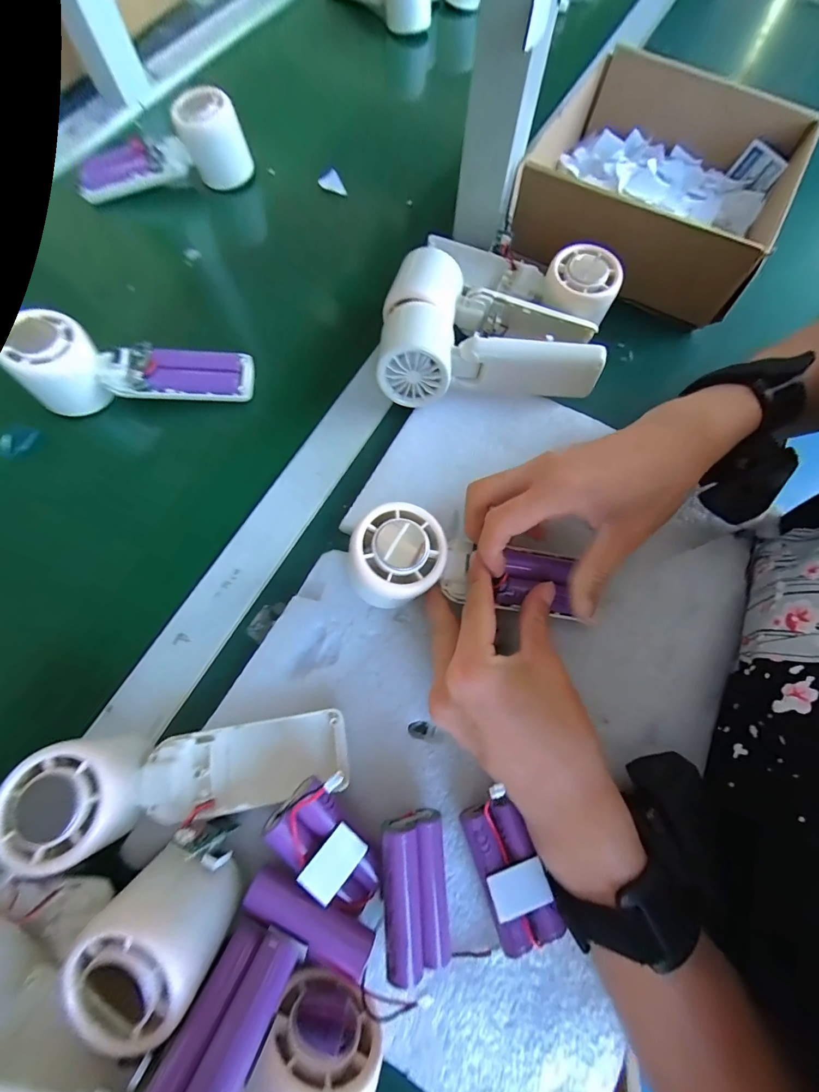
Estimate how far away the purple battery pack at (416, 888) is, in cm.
21.3
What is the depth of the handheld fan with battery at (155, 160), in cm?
40.1
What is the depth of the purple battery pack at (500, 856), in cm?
22.6
